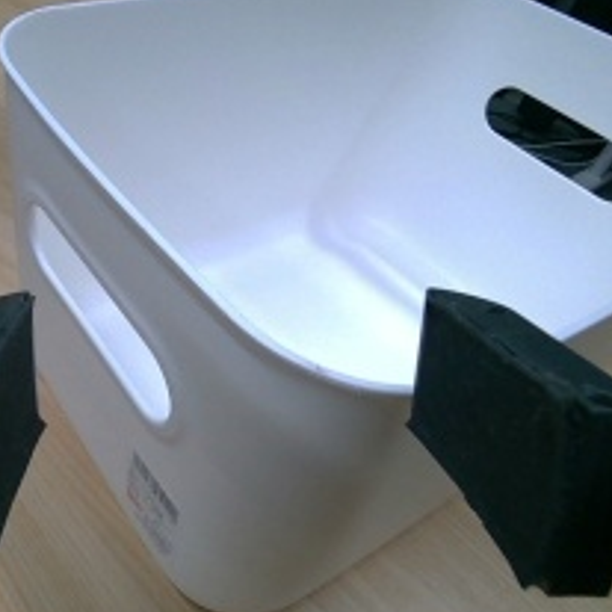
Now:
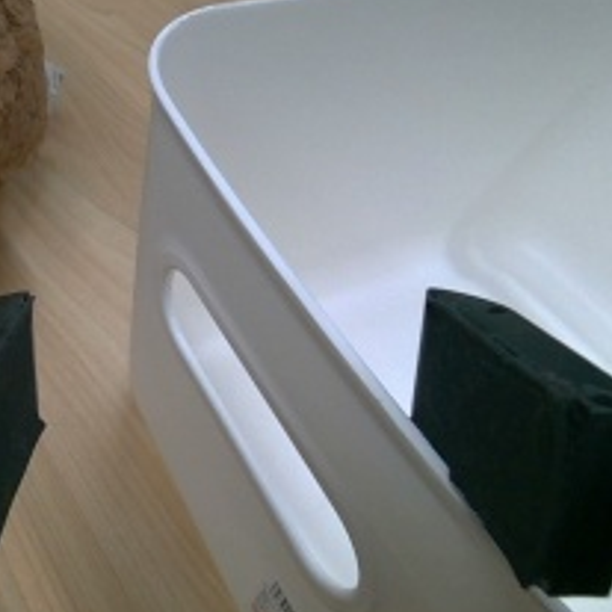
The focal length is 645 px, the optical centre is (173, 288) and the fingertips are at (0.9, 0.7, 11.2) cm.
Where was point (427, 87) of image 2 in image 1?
[258, 79]
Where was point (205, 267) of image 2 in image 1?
[62, 202]
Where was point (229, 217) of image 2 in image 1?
[81, 170]
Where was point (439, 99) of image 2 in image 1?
[271, 89]
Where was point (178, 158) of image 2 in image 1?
[32, 117]
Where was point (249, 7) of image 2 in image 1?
[85, 7]
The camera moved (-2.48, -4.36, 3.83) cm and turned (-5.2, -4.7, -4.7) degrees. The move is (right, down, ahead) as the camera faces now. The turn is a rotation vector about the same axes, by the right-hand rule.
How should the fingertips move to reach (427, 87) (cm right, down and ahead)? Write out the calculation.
In image 1: (258, 79)
Lens distortion: small
With the camera's turn undone = (258, 79) rotated by (5.2, 4.7, 4.7) degrees = (337, 19)
Parallax in x = 337 − 427 = -90 px
Pixels from centre = 337 − 173 = 164 px
Depth = (focal length × move right − pixels from centre × move ahead) ÷ parallax = (645 × (-2.48) − 164 × 3.83) ÷ (-90) = (-1599.6 − 628.12) ÷ (-90) = -2227.72 ÷ (-90) = 24.8 cm
Right of the camera = (x − centre x) × depth ÷ focal length = (427 − 173) × 24.8 ÷ 645 = 9.8 cm
Down from the camera = (y − centre y) × depth ÷ focal length = (87 − 288) × 24.8 ÷ 645 = -7.7 cm
Offset = (right, down, depth) − fingertips = (9.8, -7.7, 24.8) − (0.9, 0.7, 11.2) = (8.9, -8.4, 13.6) cm
Would closing now pinch that exact spot? no
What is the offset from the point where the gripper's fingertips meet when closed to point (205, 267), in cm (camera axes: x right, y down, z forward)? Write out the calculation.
In image 1: (62, 202)
Lens distortion: small
With the camera's turn undone = (62, 202) rotated by (5.2, 4.7, 4.7) degrees = (124, 136)
Parallax in y = 136 − 267 = -131 px
Pixels from centre = 136 − 288 = -152 px
Depth = (focal length × move down − pixels from centre × move ahead) ÷ parallax = (645 × (-4.36) − (-152) × 3.83) ÷ (-131) = (-2812.2 − (-582.16)) ÷ (-131) = -2230.04 ÷ (-131) = 17.0 cm
Right of the camera = (x − centre x) × depth ÷ focal length = (205 − 173) × 17.0 ÷ 645 = 0.8 cm
Down from the camera = (y − centre y) × depth ÷ focal length = (267 − 288) × 17.0 ÷ 645 = -0.6 cm
Offset = (right, down, depth) − fingertips = (0.8, -0.6, 17.0) − (0.9, 0.7, 11.2) = (-0.1, -1.3, 5.8) cm
Would closing now pinch that exact spot? no
